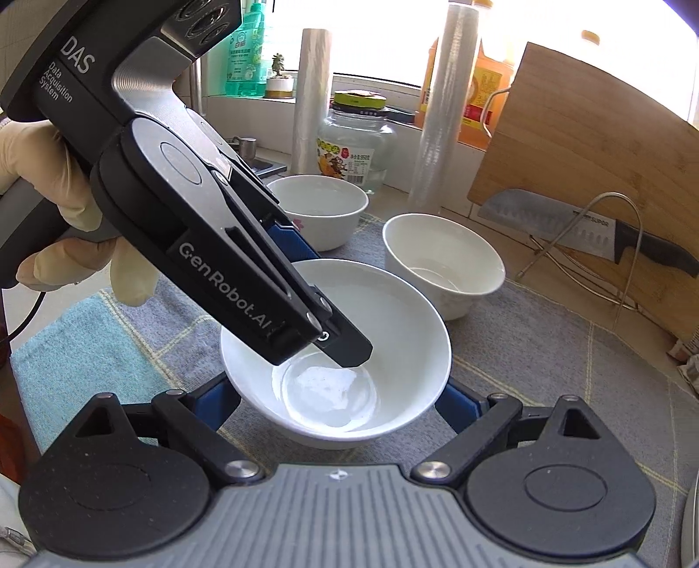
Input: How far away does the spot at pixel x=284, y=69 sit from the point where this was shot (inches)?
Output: about 22 in
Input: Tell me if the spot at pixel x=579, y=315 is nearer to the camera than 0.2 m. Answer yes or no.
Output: no
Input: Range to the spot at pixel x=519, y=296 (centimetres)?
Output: about 31 cm
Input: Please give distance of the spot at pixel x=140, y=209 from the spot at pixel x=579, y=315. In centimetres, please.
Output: about 41 cm
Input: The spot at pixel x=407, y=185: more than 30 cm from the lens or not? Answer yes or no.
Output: yes
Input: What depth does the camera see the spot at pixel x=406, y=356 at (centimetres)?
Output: about 15 cm
